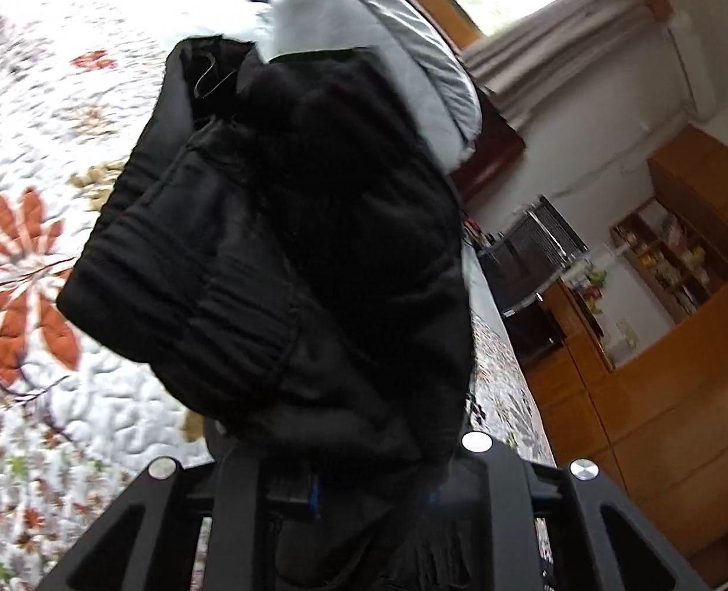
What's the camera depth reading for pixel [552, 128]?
6 ft
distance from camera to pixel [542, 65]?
5 ft
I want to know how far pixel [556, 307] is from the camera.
7 ft
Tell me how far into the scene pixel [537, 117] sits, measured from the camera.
6 ft
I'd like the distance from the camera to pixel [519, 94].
6 ft
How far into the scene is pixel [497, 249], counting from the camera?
6 ft
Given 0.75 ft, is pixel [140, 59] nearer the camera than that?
nope
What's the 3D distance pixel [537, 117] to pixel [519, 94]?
1 ft
